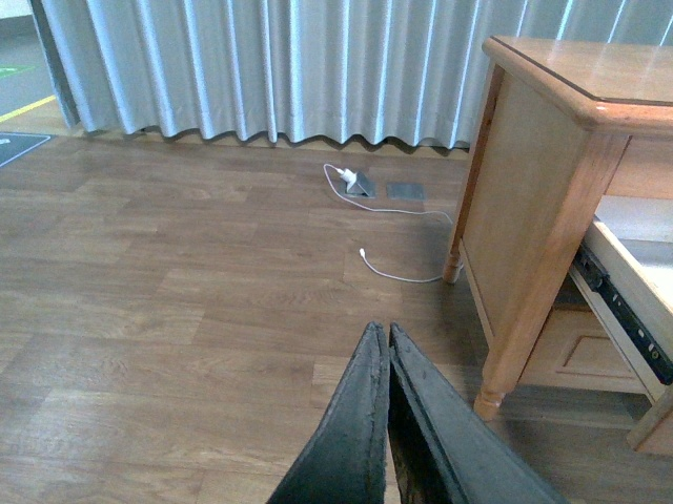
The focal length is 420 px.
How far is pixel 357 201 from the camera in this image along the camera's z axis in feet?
4.40

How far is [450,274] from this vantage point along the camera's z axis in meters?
1.00

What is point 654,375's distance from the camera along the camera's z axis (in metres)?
0.34

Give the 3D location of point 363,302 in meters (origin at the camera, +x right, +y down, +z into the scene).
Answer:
(0.060, 0.101, 0.942)

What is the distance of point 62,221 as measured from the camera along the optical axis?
1.16 meters

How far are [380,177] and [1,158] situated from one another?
135.2 centimetres

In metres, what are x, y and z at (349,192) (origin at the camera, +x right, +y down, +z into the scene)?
(0.043, -0.216, 1.388)

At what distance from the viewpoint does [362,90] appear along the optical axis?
1.60 m

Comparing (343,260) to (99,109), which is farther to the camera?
(99,109)

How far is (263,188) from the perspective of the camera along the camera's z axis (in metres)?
1.39

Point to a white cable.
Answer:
(394, 275)

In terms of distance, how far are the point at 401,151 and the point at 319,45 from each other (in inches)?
20.06

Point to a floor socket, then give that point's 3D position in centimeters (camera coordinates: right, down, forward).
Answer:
(360, 185), at (7.9, -24.4, 141.2)

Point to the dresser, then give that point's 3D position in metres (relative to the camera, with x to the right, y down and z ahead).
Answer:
(536, 179), at (0.243, -0.096, 0.506)

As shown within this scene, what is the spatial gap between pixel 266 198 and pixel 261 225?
16.2 cm

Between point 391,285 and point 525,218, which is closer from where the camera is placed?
point 525,218

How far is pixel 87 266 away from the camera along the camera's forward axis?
39.61 inches

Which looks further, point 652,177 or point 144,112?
point 144,112

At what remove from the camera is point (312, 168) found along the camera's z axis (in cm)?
153.2

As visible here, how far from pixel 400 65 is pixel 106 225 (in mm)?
1140
